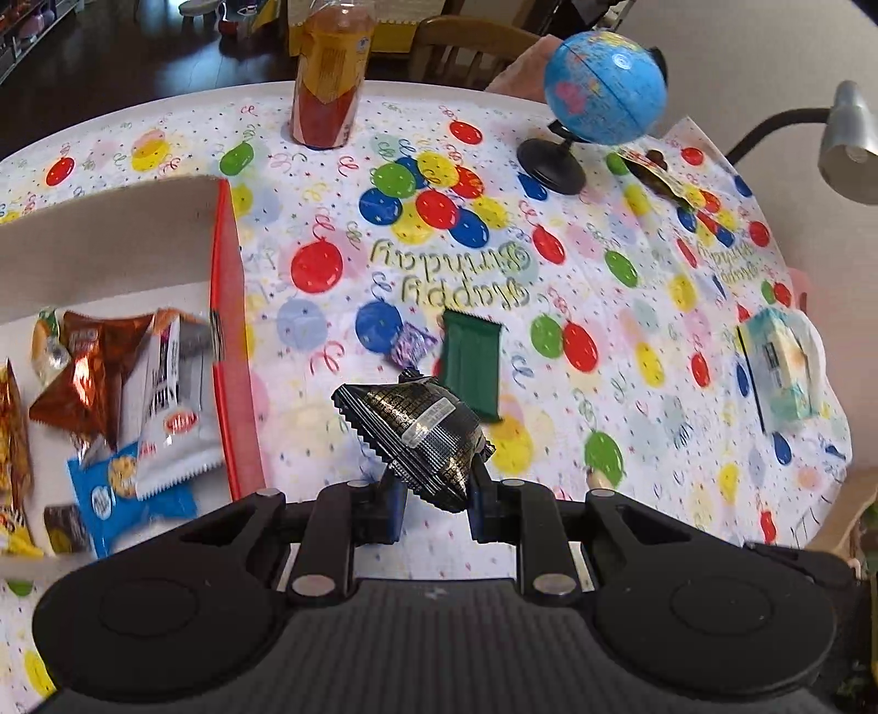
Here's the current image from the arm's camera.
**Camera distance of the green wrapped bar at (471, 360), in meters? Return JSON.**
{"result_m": 0.317}

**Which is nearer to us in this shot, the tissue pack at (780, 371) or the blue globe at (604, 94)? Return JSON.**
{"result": "blue globe"}

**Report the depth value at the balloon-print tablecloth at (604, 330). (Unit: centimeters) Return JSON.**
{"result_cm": 38.5}

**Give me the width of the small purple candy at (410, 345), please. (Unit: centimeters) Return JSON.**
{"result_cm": 2.6}

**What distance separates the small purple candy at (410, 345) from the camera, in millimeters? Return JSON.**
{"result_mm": 318}

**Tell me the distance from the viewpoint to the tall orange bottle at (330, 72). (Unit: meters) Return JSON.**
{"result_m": 0.290}

